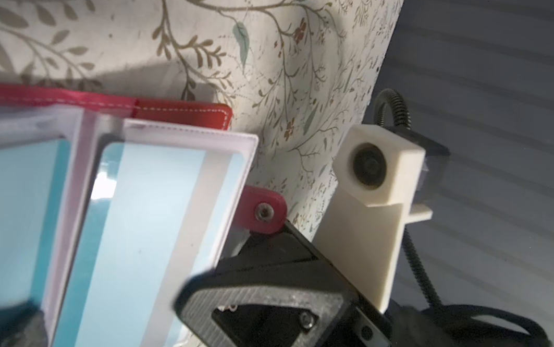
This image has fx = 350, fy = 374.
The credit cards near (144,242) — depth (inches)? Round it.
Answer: 5 in
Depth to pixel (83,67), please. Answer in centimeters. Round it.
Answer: 8 cm
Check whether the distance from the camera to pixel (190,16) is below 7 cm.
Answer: No
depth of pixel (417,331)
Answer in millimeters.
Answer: 95 mm
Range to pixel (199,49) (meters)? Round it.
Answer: 0.13 m
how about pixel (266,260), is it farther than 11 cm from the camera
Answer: Yes
